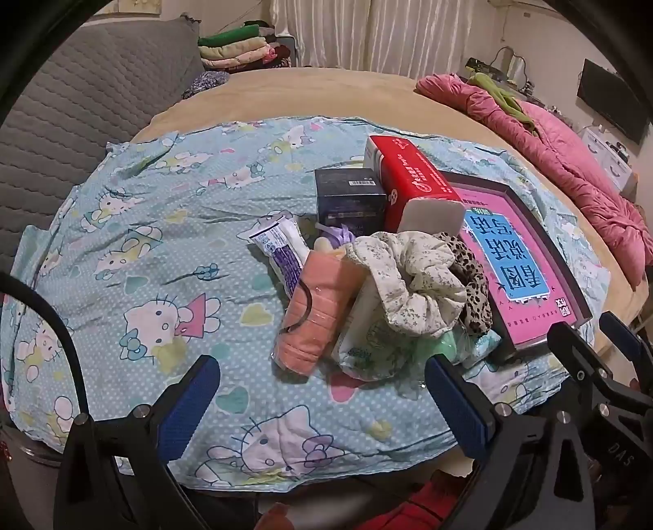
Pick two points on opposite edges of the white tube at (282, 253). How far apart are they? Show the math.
Actual span ≈ 3.9 cm
Edges: (270, 262), (303, 240)
Apparent span = √((303 - 270)² + (262 - 240)²) = 40 px
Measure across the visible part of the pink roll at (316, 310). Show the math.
Actual span ≈ 4.4 cm
Edges: (291, 298), (342, 323)
Apparent span = √((342 - 291)² + (323 - 298)²) = 57 px
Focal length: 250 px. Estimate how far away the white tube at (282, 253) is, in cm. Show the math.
Distance from the camera = focal length · actual span / apparent span = 250 · 3.9 / 40 = 24.4 cm
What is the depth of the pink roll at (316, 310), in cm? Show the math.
Distance from the camera = focal length · actual span / apparent span = 250 · 4.4 / 57 = 19.3 cm
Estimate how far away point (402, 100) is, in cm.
75.5
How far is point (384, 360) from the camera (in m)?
0.187
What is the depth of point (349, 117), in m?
0.532
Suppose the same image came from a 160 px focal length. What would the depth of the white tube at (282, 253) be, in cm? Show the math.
Distance from the camera = focal length · actual span / apparent span = 160 · 3.9 / 40 = 15.6 cm
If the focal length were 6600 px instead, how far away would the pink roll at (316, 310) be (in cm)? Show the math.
Distance from the camera = focal length · actual span / apparent span = 6600 · 4.4 / 57 = 509.5 cm
